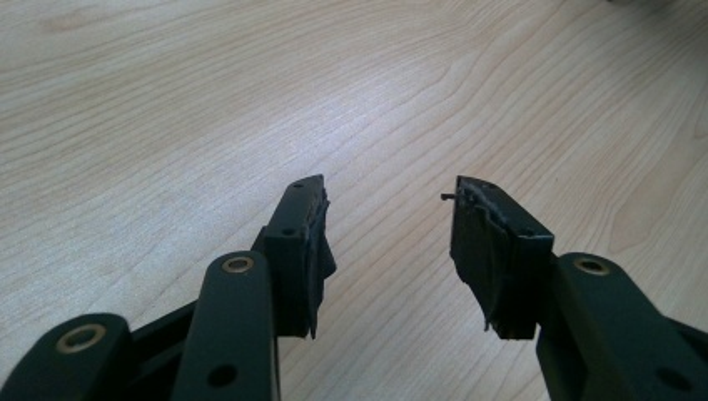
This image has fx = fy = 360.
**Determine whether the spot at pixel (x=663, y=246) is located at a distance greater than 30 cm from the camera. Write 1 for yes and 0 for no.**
0

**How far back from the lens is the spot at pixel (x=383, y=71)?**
17.8 cm

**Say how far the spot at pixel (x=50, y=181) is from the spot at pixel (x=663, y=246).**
29.3 cm

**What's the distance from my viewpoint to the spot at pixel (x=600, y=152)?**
21.0 cm

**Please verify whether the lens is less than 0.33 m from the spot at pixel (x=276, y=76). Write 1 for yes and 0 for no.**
1

